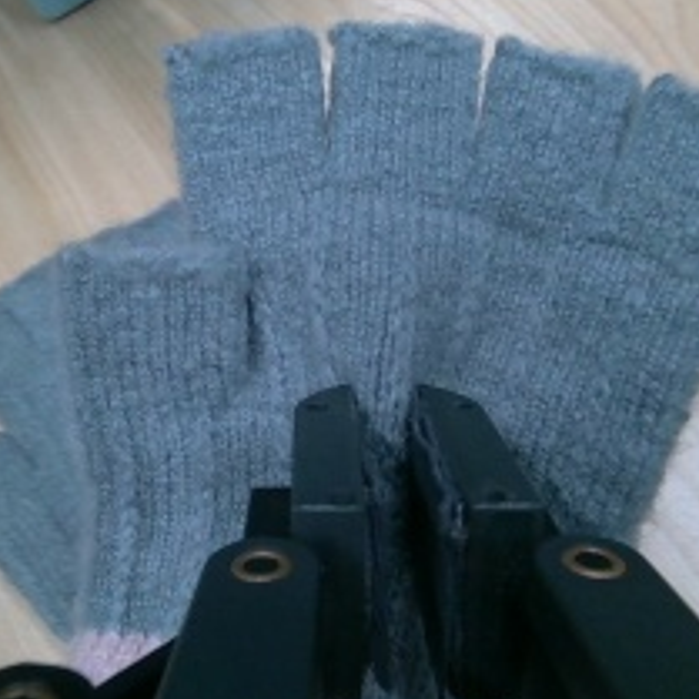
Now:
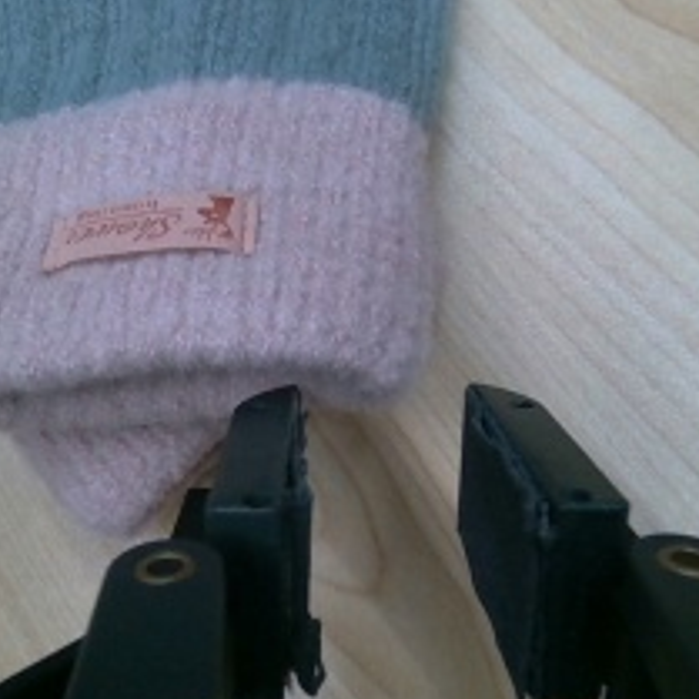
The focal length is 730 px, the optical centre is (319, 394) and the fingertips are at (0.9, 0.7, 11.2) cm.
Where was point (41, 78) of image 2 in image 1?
[142, 441]
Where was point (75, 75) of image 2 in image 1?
[169, 432]
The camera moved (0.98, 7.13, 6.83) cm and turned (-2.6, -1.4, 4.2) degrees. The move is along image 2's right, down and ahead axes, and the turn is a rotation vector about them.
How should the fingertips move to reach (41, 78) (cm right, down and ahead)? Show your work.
Same point in image 1: (142, 441)
Lens distortion: small
With the camera's turn undone = (142, 441) rotated by (2.6, 1.4, -4.2) degrees = (164, 420)
Shift in y = 420 − 78 = 342 px
Pixels from centre = 420 − 394 = 26 px
Depth = (focal length × move down − pixels from centre × move ahead) / shift = (730 × 7.13 − 26 × 6.83) / 342 = (5204.9 − 177.58) / 342 = 5027.32 / 342 = 14.7 cm
Right of the camera = (x − centre x) × depth / focal length = (41 − 319) × 14.7 / 730 = -5.6 cm
Down from the camera = (y − centre y) × depth / focal length = (78 − 394) × 14.7 / 730 = -6.4 cm
From the fingertips = (right, down, depth) − fingertips = (-5.6, -6.4, 14.7) − (0.9, 0.7, 11.2) = (-6.5, -7.1, 3.5) cm
Would closing now pinch that exact spot? no
